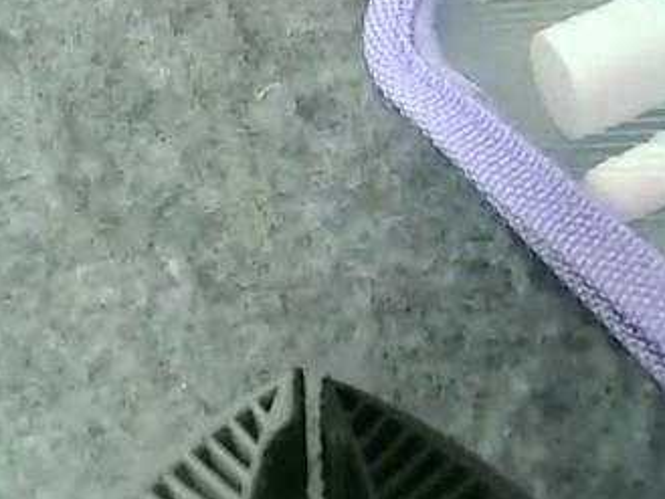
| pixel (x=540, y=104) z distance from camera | 16.4 cm. |
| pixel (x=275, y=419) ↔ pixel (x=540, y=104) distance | 8.0 cm. |
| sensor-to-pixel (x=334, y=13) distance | 17.7 cm. |
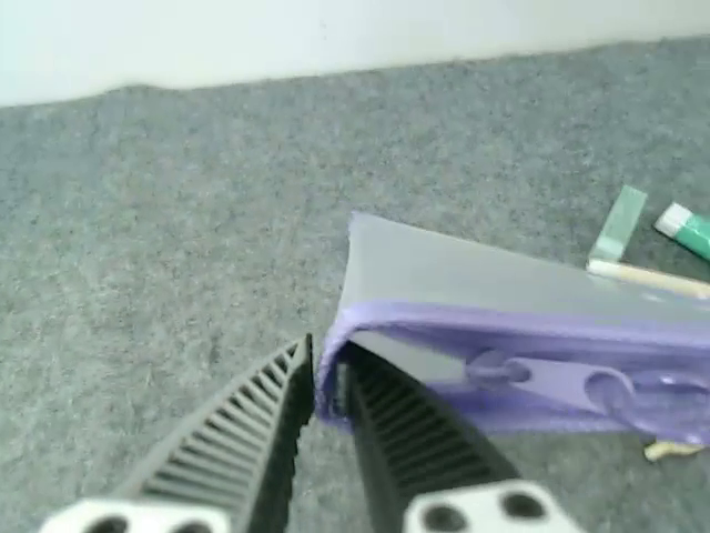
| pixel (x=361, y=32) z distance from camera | 41.3 cm. |
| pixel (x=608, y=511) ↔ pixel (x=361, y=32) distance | 37.3 cm. |
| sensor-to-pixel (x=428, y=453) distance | 8.7 cm. |
